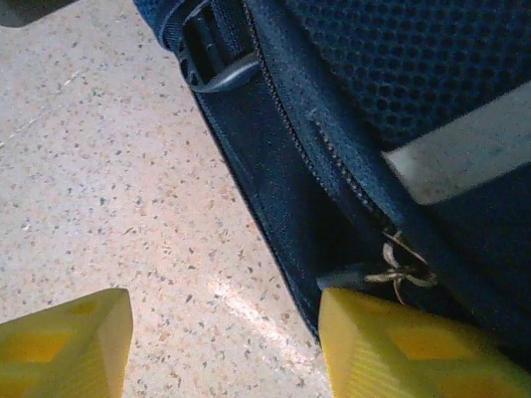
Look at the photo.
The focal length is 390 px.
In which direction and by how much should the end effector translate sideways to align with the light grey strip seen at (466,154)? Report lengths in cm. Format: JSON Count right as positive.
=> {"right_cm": 3.2}
